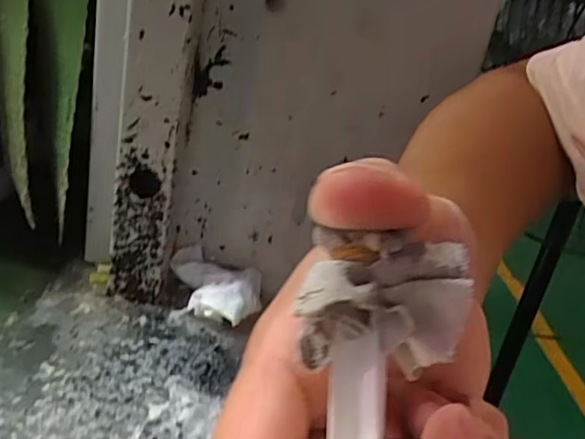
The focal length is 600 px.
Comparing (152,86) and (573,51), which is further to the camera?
(152,86)

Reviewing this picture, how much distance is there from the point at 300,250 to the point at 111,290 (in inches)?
5.78

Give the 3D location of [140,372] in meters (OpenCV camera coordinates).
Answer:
(-0.096, 0.096, 0.377)

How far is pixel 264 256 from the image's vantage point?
1.547 feet

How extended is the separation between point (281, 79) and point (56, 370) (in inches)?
9.58

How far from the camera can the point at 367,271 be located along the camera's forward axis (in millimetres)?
121

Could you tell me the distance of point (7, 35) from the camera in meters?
0.452

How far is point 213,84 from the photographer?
42.1 cm

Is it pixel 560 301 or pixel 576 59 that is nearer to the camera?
pixel 576 59

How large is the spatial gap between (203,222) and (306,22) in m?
0.167

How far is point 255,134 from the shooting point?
0.437 meters

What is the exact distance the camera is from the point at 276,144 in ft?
1.449

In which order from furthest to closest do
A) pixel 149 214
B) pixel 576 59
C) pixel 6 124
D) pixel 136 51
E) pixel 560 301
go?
1. pixel 560 301
2. pixel 6 124
3. pixel 149 214
4. pixel 136 51
5. pixel 576 59

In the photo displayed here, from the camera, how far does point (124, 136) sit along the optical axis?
1.303 ft

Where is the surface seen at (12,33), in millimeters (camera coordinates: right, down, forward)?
(-208, -139, 445)

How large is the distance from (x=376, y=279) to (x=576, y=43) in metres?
0.282

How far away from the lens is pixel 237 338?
1.404 ft

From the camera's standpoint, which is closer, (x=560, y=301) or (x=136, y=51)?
(x=136, y=51)

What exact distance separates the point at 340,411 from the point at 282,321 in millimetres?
37

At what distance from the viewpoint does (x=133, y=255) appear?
17.09 inches

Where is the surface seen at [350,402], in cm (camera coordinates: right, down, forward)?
(1.2, 3.7, 12.2)

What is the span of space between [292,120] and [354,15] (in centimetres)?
8.5

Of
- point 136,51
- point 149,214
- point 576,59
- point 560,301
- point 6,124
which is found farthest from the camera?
point 560,301
